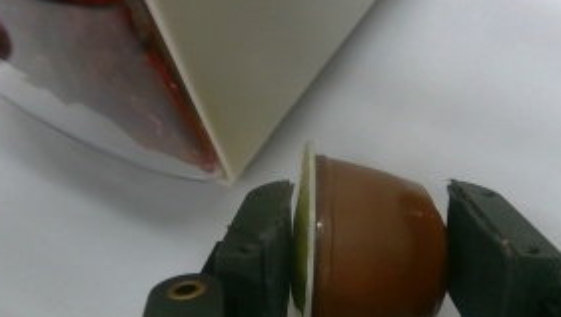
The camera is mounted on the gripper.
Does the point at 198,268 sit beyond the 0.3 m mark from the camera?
no
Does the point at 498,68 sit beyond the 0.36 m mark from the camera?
no
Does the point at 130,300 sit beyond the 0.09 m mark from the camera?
yes
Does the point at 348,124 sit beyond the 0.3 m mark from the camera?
no
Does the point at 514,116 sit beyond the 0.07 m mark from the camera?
yes
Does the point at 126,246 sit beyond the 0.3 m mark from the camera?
no
